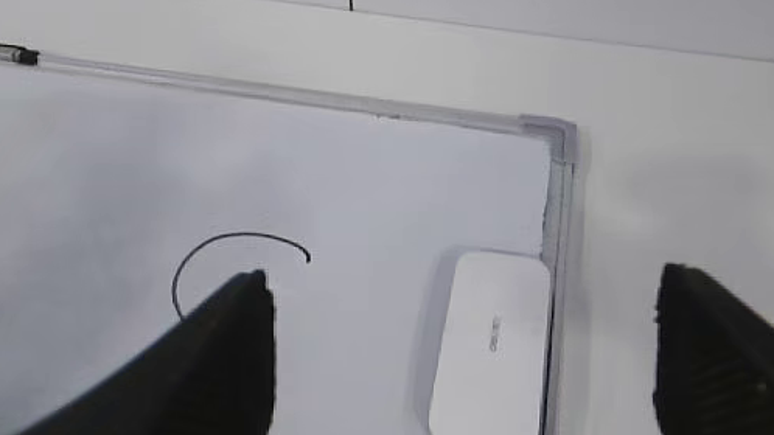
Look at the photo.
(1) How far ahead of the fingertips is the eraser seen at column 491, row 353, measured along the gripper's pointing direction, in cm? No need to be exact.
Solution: 26 centimeters ahead.
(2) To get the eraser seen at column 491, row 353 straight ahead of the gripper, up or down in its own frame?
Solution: Move the gripper down.
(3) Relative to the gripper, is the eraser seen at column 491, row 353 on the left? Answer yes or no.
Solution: no
